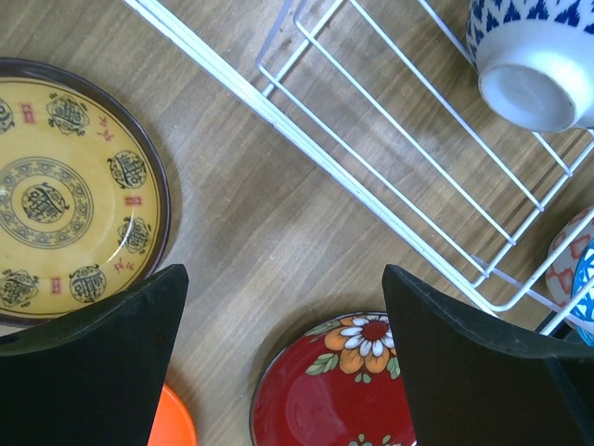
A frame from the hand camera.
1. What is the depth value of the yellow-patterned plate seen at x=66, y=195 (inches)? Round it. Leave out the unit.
8
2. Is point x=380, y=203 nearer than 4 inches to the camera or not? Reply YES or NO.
NO
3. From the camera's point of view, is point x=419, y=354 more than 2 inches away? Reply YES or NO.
YES
